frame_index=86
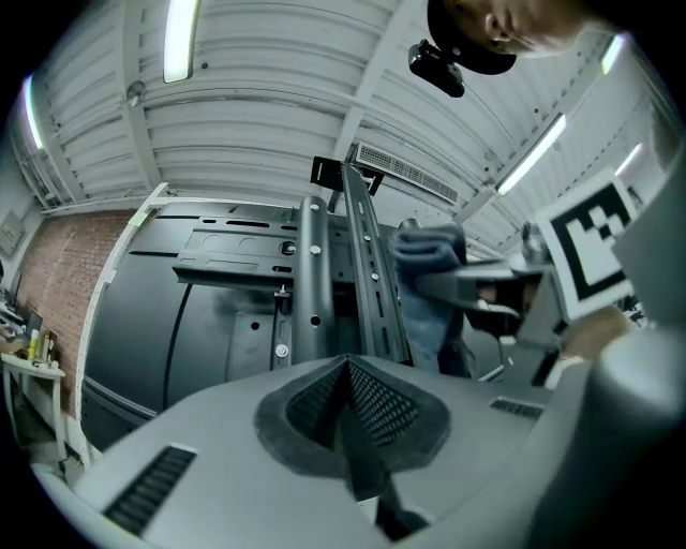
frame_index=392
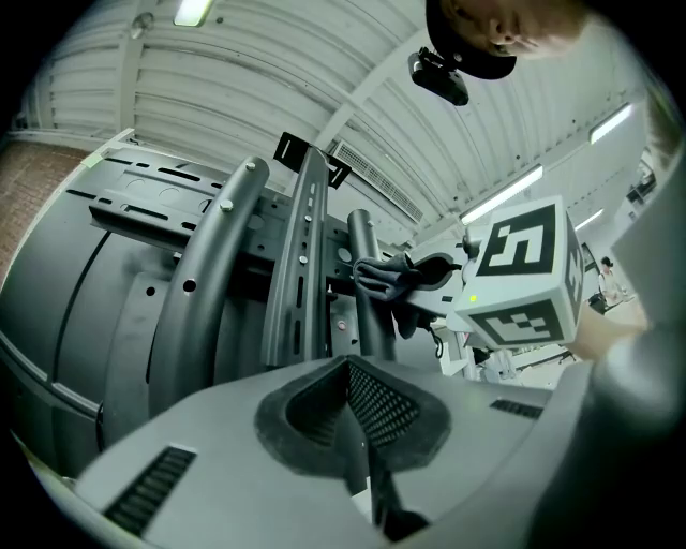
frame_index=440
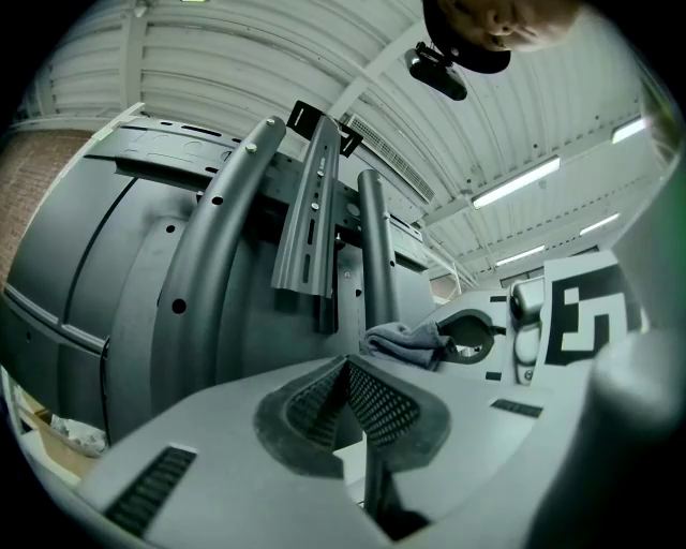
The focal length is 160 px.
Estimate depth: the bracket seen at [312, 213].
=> Roughly 229 mm from the viewpoint.
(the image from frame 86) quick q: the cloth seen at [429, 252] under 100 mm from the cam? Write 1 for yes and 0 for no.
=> 0
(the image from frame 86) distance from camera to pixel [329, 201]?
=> It's 1623 mm away.
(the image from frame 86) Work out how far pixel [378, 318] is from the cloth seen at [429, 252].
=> Around 140 mm.
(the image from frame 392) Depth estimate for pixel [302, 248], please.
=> About 241 mm.
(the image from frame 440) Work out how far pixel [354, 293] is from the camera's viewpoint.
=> Pixel [354, 293] sits about 294 mm away.
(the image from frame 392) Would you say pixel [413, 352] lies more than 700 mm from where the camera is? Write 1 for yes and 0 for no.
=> 0
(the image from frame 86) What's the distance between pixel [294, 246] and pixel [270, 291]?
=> 86 mm or so.
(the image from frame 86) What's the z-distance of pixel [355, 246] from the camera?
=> The depth is 298 mm.
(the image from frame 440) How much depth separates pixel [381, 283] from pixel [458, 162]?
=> 1169 mm, approximately.
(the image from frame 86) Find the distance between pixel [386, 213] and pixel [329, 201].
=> The distance is about 619 mm.
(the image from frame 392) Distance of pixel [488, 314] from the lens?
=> Roughly 76 mm.
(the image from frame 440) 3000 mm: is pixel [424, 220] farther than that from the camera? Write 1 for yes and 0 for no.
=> 0
